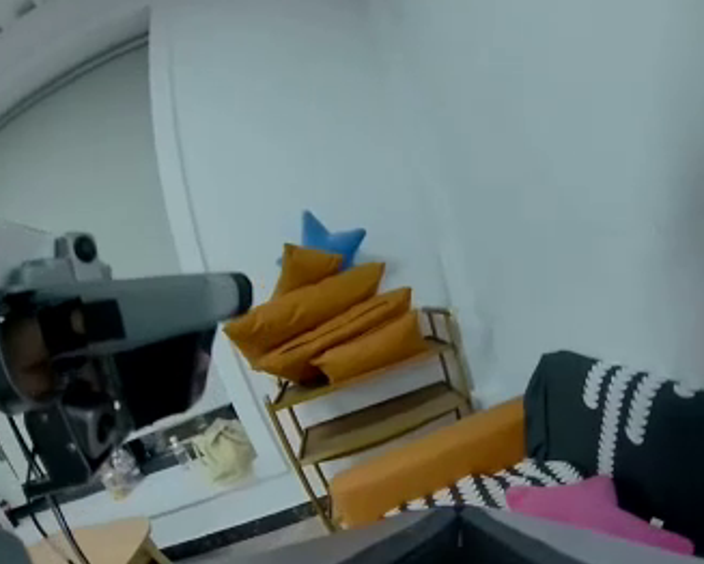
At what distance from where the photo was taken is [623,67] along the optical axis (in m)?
0.383

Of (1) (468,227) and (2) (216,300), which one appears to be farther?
(1) (468,227)

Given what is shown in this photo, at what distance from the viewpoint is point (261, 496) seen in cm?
141.3

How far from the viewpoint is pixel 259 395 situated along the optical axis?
4.472 ft

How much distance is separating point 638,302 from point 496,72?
0.688m

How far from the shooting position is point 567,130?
55.2 centimetres

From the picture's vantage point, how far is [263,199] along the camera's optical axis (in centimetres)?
137.9

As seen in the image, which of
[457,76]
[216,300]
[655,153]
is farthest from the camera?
[457,76]

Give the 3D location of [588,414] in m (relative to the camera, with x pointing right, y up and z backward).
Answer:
(0.485, -0.270, -0.517)

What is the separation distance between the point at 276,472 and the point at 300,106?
61.67 inches

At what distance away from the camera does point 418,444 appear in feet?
2.418

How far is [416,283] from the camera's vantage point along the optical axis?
53.28 inches

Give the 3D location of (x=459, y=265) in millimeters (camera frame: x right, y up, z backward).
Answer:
(413, 72, -1237)

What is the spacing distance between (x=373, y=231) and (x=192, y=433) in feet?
4.106

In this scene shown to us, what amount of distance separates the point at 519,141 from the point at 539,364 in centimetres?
58.5

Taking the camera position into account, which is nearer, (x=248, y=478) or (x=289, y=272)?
(x=289, y=272)

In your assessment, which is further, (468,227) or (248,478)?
(248,478)

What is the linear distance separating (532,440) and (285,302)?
0.837 m

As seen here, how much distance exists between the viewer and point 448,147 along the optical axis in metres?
1.135

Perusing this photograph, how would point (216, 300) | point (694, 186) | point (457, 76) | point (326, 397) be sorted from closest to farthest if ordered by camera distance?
1. point (216, 300)
2. point (694, 186)
3. point (457, 76)
4. point (326, 397)

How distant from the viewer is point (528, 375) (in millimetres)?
881

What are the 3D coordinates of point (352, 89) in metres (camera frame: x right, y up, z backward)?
(-0.037, 0.830, -1.383)

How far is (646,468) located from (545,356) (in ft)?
1.331
